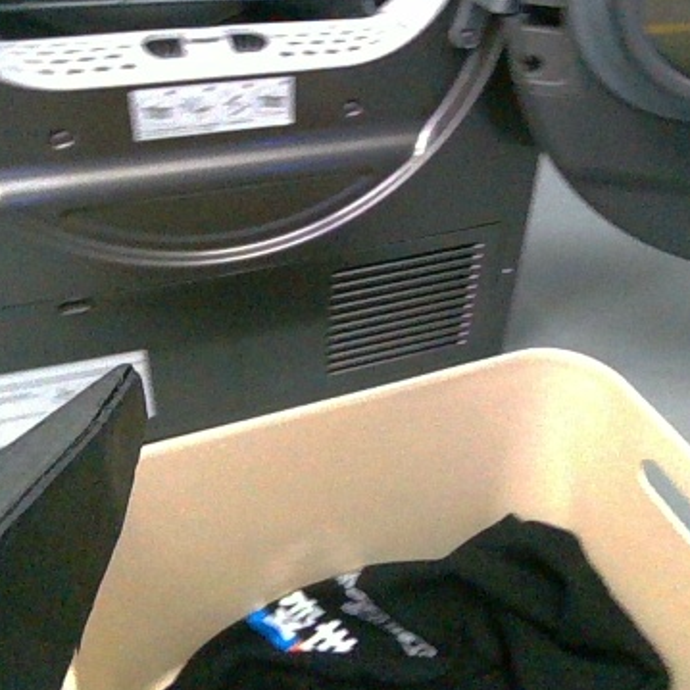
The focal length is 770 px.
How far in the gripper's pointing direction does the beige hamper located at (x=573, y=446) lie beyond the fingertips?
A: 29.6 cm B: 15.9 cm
A
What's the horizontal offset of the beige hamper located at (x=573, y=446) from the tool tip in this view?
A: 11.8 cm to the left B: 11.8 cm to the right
B
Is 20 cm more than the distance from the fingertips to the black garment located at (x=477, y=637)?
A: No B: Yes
A
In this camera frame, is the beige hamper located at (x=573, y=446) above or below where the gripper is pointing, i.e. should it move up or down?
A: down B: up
A
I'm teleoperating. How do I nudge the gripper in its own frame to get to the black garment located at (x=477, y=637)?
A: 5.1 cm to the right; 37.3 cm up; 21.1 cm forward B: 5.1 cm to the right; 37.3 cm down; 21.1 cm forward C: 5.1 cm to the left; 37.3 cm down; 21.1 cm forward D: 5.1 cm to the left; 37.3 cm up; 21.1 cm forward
B
